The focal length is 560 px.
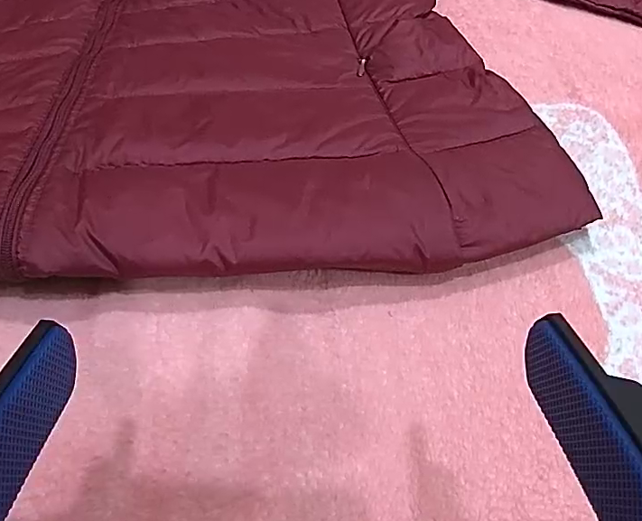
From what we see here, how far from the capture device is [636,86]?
338 mm

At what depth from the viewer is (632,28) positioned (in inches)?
15.61

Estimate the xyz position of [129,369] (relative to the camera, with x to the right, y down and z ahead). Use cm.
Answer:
(-7.6, 4.6, 21.4)

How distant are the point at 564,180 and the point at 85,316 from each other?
0.232 m

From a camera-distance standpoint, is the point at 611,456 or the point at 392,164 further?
the point at 392,164

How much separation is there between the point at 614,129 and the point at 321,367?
237 mm

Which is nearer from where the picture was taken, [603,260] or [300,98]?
[603,260]

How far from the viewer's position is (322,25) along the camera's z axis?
0.349 metres

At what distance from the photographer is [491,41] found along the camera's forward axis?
0.368 metres

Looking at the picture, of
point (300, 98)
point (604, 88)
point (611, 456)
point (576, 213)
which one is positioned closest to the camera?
point (611, 456)

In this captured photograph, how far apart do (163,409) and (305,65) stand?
0.691ft

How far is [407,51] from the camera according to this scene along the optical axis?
0.320m

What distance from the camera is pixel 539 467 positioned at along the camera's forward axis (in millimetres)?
193

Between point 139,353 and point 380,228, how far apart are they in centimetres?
11.2

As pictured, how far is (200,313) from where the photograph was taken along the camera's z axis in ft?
0.761

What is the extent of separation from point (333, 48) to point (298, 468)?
0.821 feet

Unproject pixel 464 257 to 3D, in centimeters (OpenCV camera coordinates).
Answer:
(6.1, 0.0, 23.2)

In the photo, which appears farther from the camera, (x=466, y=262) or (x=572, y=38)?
(x=572, y=38)

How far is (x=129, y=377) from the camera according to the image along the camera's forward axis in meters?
0.212

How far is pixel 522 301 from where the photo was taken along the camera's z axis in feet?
0.783

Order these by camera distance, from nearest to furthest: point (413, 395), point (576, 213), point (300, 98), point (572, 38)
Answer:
point (413, 395)
point (576, 213)
point (300, 98)
point (572, 38)

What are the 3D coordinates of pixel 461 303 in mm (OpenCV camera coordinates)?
(61, 20, 238)

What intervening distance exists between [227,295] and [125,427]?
0.072 metres
